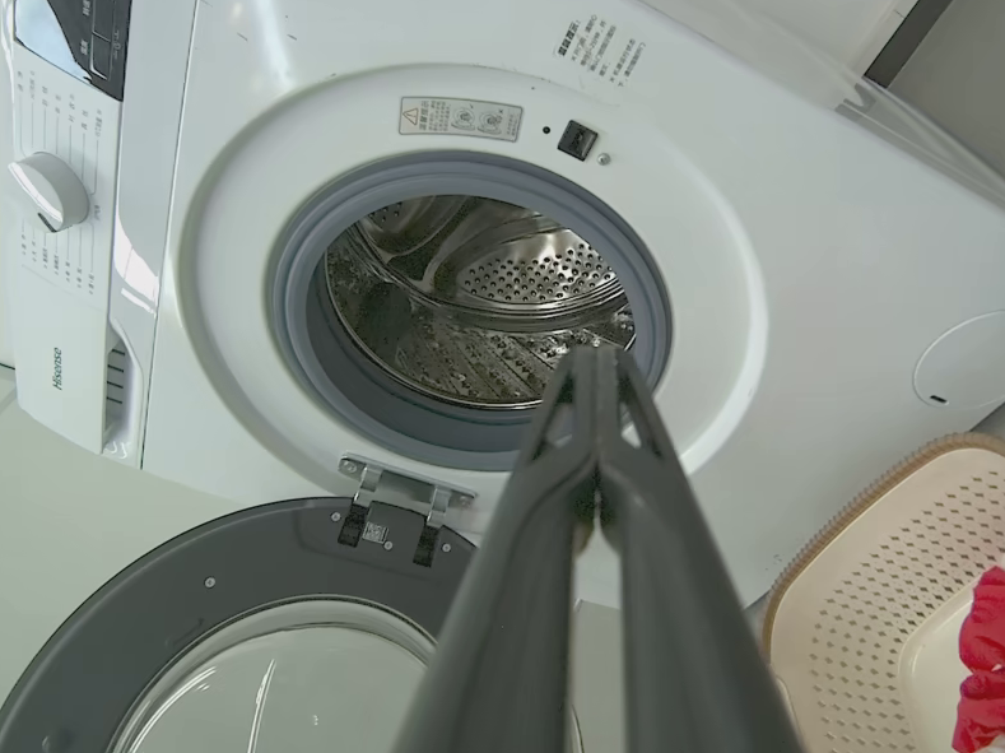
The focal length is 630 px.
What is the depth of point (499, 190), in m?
0.459
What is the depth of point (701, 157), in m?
0.422
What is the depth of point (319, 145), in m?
0.436
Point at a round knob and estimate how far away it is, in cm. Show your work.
Location: (51, 193)
Opposite edges: (32, 155), (68, 227)
Span in pixels = √((68 − 32)² + (227 − 155)²) = 80 px
Physical span ≈ 5.3 cm
Distance from the camera = focal length × physical span ÷ span in pixels = 630 × 5.3 ÷ 80 = 41.7 cm
